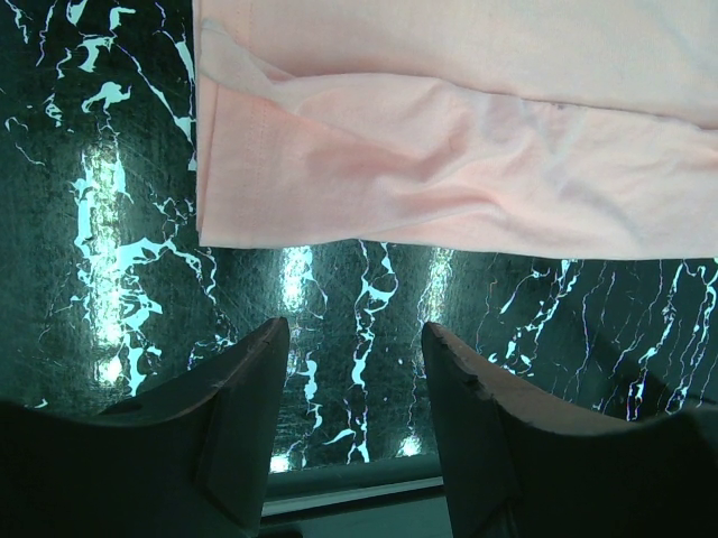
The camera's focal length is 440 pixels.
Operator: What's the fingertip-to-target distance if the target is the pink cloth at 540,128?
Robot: 20.4cm.
